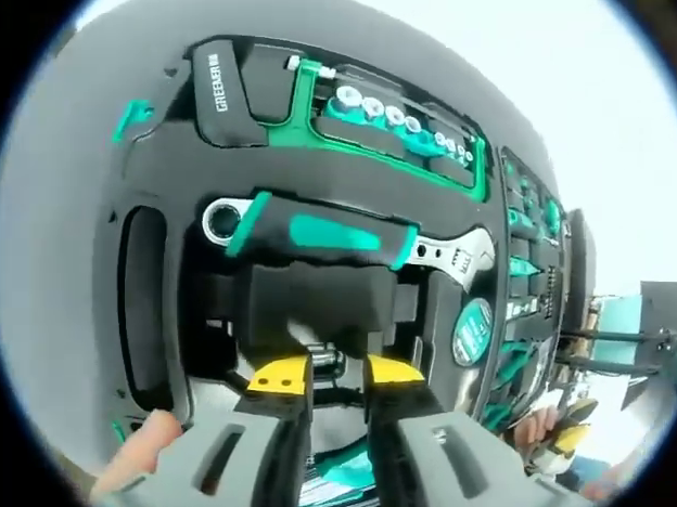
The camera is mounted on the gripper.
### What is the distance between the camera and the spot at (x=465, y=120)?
16.6 centimeters

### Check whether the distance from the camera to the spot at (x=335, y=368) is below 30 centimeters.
yep

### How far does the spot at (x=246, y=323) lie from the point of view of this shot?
9.1 centimeters

